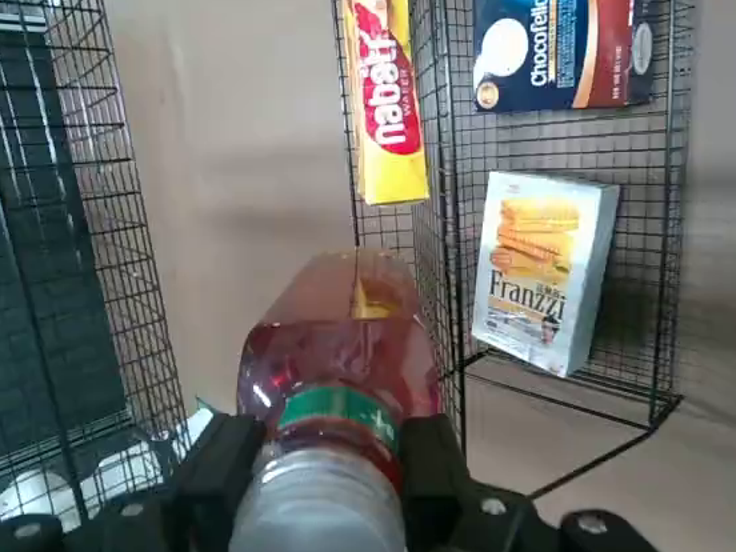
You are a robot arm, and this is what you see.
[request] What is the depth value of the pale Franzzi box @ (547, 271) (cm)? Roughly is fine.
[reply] Roughly 41 centimeters.
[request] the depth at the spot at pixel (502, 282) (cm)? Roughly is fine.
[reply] Roughly 45 centimeters.
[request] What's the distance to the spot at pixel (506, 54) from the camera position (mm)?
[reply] Roughly 391 millimeters.
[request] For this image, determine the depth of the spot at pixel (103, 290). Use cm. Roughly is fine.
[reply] Roughly 161 centimeters.
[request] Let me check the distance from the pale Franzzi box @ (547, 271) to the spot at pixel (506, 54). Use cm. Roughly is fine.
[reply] Roughly 17 centimeters.
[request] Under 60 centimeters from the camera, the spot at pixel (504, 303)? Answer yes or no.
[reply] Yes.
